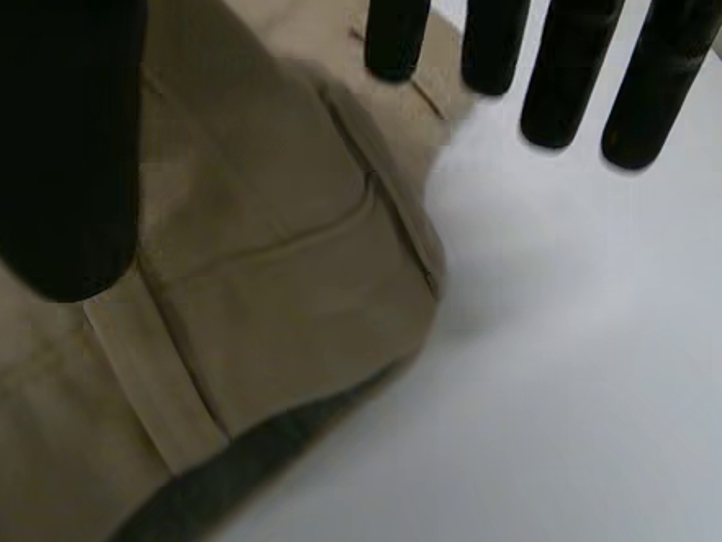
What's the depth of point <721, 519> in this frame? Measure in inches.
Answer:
I'd estimate 12.9 in.
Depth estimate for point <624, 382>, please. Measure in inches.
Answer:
I'd estimate 13.7 in.
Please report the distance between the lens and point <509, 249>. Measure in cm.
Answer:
Roughly 35.4 cm.
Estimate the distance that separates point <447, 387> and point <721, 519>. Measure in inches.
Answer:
Just about 6.3 in.
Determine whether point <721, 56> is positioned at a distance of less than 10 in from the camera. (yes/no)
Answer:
No.
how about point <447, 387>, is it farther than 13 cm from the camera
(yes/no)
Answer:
Yes.
